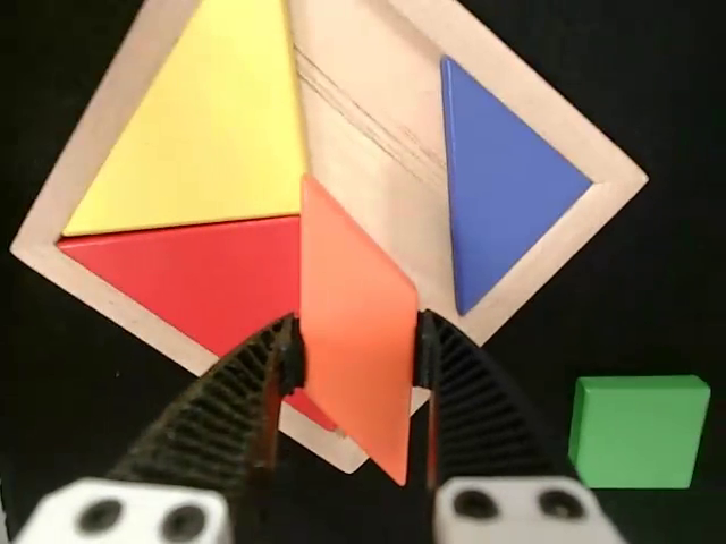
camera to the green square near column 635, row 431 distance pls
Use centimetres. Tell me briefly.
Measured from the camera, the green square near column 635, row 431 is 15 centimetres away.
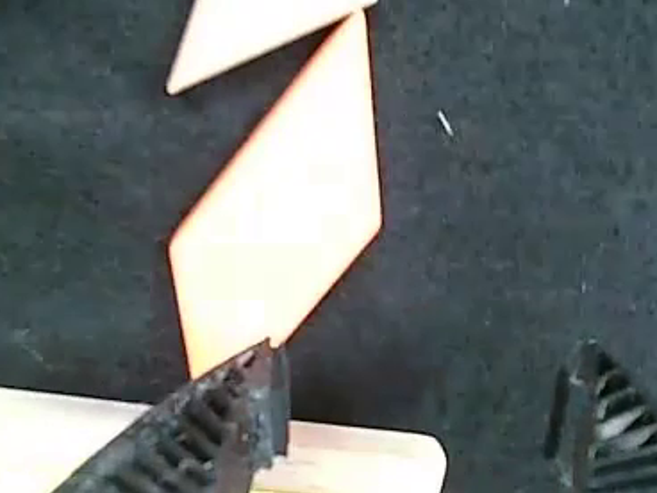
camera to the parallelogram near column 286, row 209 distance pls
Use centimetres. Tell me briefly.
Measured from the camera, the parallelogram near column 286, row 209 is 13 centimetres away.
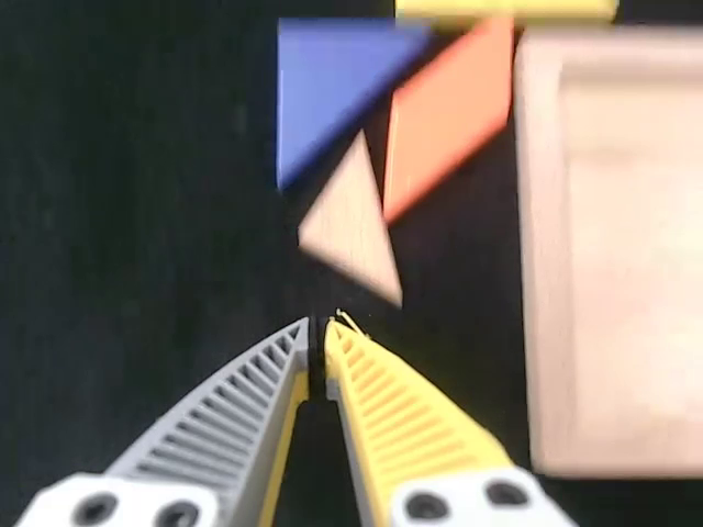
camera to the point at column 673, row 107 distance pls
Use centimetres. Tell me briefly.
Measured from the camera, the point at column 673, row 107 is 16 centimetres away.
